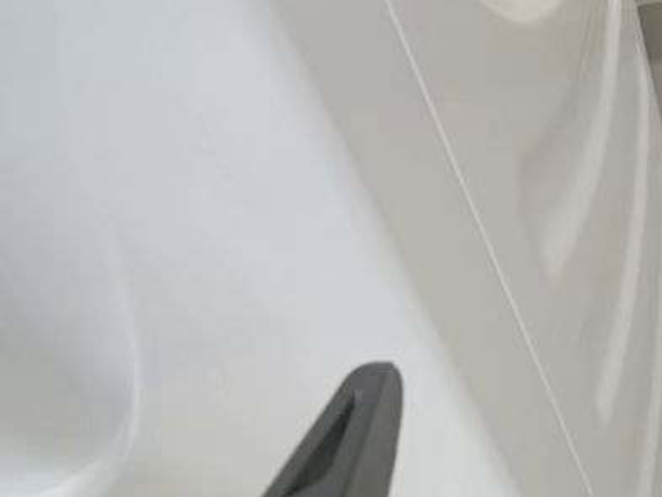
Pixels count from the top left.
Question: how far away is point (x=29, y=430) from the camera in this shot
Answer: Roughly 0.371 meters

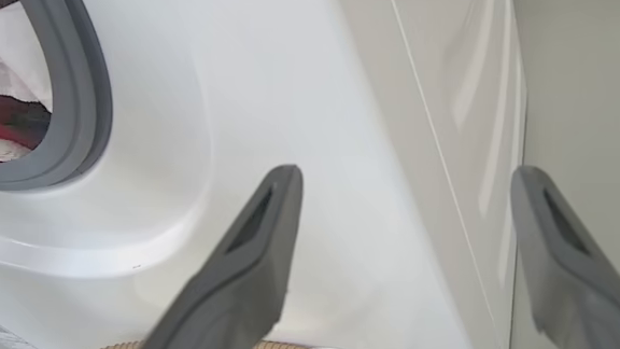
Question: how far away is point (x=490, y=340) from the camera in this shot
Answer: Roughly 0.395 meters

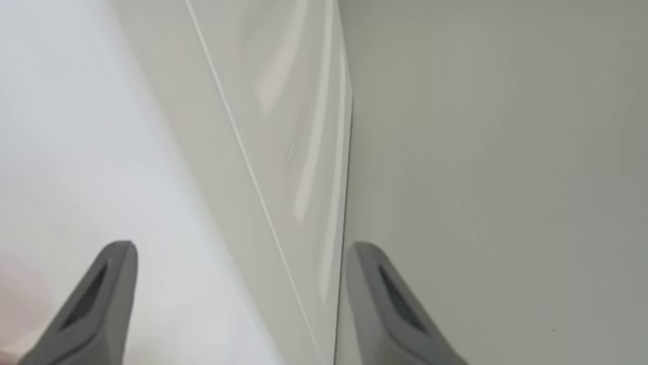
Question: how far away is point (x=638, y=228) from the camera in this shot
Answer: Roughly 0.503 meters

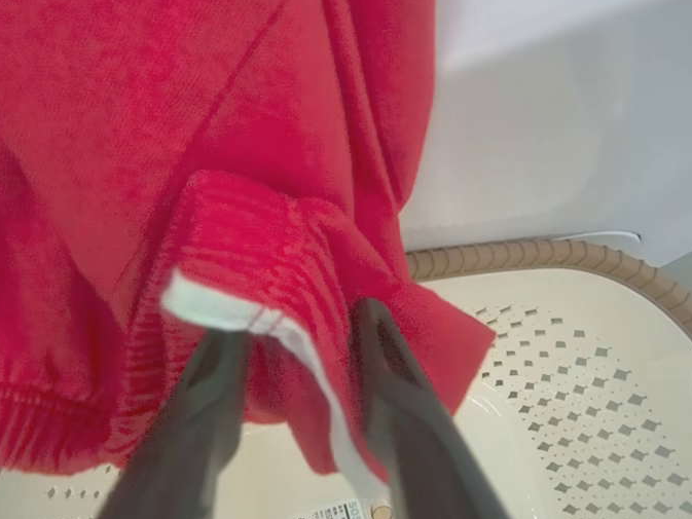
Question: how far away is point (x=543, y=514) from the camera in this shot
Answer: Roughly 0.274 meters

